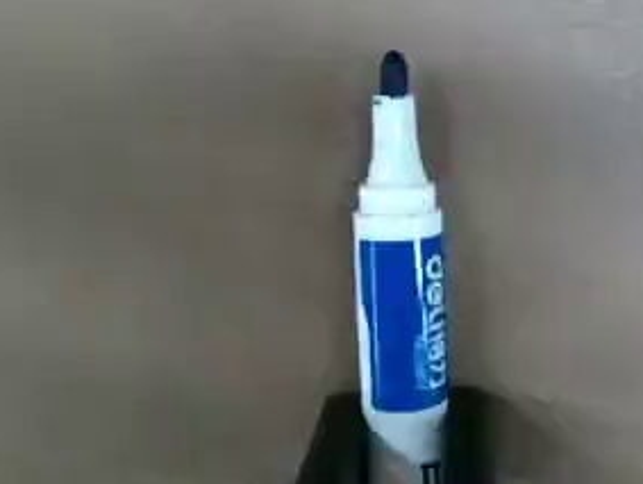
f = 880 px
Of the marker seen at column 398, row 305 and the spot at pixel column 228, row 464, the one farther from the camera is the spot at pixel column 228, row 464.
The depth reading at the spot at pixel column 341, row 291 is 6.2in.
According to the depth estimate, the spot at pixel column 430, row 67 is 5.8in from the camera.
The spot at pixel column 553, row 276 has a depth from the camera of 6.0in.
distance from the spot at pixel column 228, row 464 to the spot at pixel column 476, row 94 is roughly 3.1in
